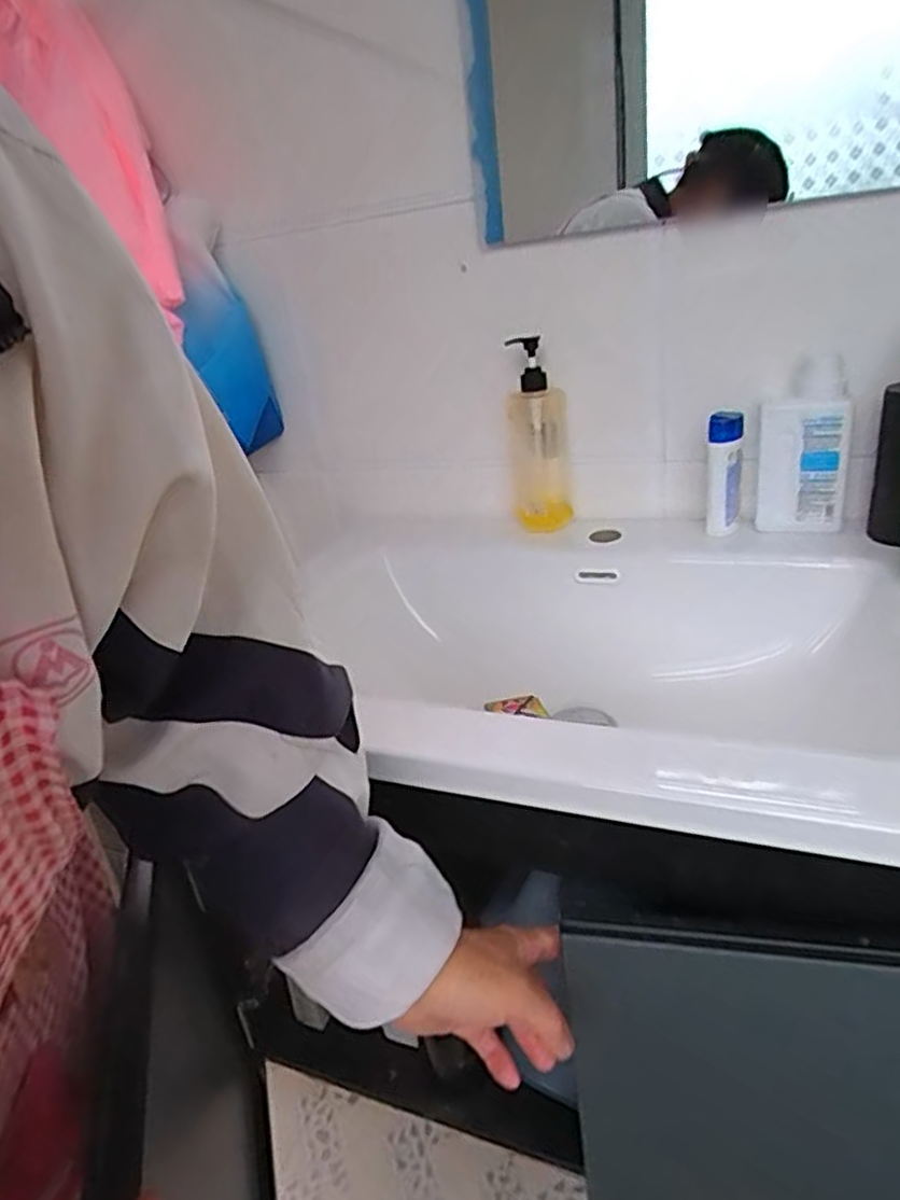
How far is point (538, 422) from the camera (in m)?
0.804
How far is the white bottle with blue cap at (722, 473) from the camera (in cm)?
74.6
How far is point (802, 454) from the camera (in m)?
0.697
